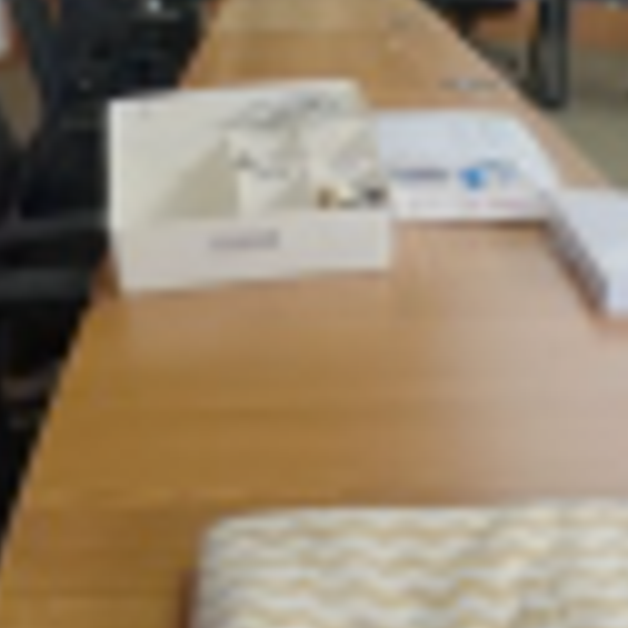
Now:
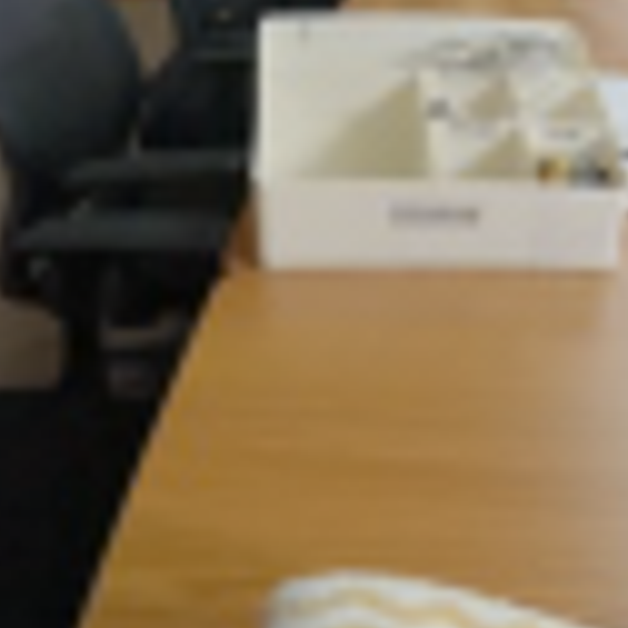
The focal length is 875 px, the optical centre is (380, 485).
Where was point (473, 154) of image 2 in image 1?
[273, 193]
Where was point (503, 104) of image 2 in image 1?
[295, 152]
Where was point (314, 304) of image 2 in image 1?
[160, 315]
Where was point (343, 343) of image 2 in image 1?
[183, 341]
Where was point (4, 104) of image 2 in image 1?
out of view
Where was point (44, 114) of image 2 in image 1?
out of view
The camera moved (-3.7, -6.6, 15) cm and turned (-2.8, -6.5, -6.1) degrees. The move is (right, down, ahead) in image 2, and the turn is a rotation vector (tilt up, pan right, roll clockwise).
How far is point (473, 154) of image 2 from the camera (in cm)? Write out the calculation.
Same point in image 1: (273, 193)
Lens distortion: too large to triangulate
Depth ≈ 48.5 cm
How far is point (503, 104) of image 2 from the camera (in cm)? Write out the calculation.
Same point in image 1: (295, 152)
Lens distortion: too large to triangulate
Depth ≈ 50.3 cm
